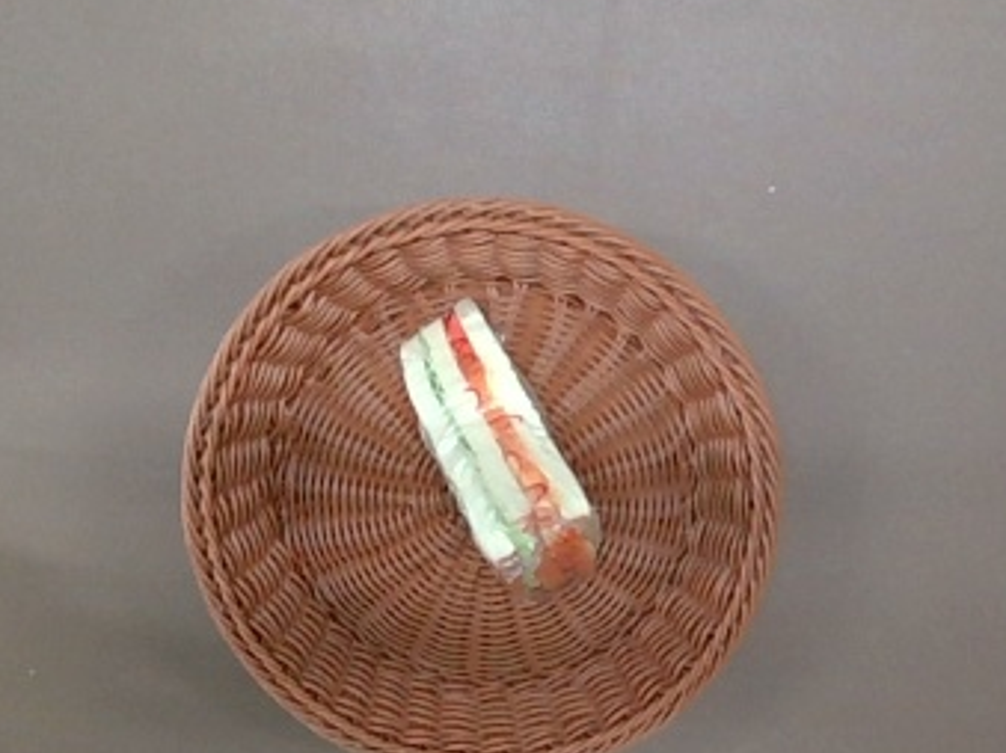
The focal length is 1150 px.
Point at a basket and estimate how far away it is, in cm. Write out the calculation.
Position in the image: (351, 594)
Edges: (185, 489), (778, 489)
Size in the image = 778 - 185 = 593 px
True size ≈ 28.9 cm
Distance = focal length * true size / size in the image = 1150 * 28.9 / 593 = 56.0 cm
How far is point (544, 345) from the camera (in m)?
0.588
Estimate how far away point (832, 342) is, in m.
0.599
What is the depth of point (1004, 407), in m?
0.607
